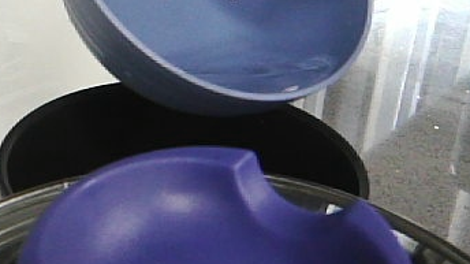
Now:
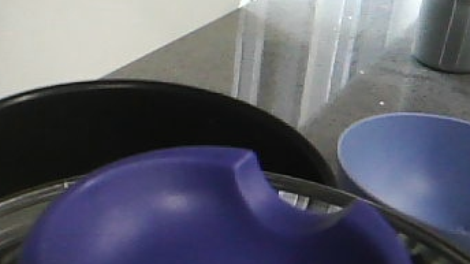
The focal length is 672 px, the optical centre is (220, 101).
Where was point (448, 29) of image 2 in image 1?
out of view
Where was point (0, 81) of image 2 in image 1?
[80, 84]
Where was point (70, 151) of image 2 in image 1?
[138, 141]
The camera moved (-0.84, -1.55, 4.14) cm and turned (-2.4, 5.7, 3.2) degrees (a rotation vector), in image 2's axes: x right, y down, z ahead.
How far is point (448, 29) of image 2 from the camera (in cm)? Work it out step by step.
Same point in image 1: out of view, so can't triangulate
Depth by eye ≈ 72.9 cm
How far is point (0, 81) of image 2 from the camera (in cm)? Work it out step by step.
Same point in image 1: (80, 84)
Lens distortion: small
With the camera's turn undone = (80, 84) rotated by (2.4, -5.7, -3.2) degrees = (7, 65)
Shift in y = 65 - 81 = -16 px
Pixels from centre = 65 - 101 = -36 px
Depth = (focal length * move down - pixels from centre * move ahead) / shift = (672 * (-1.55) - (-36) * 4.14) / (-16) = (-1041.6 - (-149.04)) / (-16) = -892.56 / (-16) = 55.8 cm
